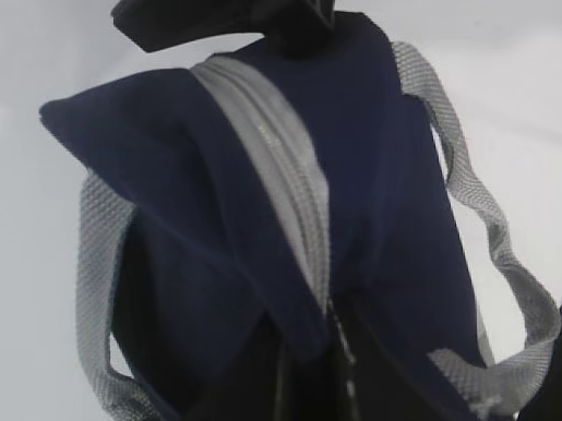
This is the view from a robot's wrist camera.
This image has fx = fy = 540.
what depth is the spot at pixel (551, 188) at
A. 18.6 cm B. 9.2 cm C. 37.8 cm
C
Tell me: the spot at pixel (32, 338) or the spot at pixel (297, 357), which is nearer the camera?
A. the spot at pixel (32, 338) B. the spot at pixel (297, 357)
B
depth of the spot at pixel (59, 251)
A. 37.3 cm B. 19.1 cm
A
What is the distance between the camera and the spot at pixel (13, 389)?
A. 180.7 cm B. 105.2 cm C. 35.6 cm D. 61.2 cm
C
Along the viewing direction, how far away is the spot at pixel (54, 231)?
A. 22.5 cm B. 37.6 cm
B
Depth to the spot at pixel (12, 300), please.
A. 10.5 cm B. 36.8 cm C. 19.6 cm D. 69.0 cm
B
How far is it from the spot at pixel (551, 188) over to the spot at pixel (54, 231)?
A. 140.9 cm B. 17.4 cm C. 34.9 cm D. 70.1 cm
C
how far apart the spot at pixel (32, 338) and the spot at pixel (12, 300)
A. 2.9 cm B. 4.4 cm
A
